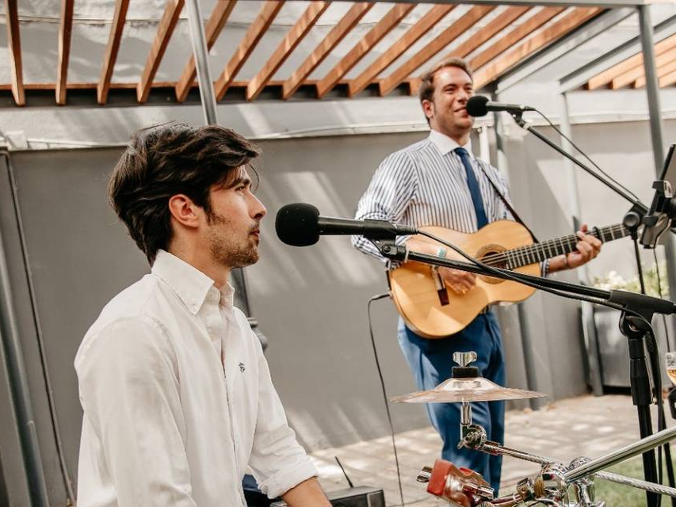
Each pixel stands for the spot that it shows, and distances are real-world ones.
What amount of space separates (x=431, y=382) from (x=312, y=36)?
4110 millimetres

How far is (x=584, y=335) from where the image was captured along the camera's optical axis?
23.5ft

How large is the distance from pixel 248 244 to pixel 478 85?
4856 millimetres

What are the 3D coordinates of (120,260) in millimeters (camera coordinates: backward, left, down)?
(-5712, 1721, 53)

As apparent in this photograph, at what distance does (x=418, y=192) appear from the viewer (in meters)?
3.33

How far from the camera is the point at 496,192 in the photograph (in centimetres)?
357

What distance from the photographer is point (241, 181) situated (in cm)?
199

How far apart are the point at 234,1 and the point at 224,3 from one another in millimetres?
153

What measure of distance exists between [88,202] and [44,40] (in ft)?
4.15

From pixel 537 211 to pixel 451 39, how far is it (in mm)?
2723

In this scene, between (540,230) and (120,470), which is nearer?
(120,470)

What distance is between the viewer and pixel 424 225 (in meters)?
3.34

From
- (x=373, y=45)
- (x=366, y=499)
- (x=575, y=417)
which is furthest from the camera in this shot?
(x=575, y=417)

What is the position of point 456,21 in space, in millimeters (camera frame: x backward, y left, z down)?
(-4841, -796, -1552)

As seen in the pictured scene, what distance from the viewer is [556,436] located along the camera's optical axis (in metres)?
5.62

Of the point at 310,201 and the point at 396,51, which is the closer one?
the point at 396,51

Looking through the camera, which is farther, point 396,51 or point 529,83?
point 529,83

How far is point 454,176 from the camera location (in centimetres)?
340

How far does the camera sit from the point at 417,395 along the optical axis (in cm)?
195

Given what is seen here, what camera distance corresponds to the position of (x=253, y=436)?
6.90 ft

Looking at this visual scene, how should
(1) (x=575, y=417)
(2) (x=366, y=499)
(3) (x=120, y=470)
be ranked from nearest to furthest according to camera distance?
(3) (x=120, y=470)
(2) (x=366, y=499)
(1) (x=575, y=417)

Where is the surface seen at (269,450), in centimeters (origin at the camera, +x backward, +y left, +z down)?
(-211, 20, 58)

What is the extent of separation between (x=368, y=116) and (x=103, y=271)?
107 inches
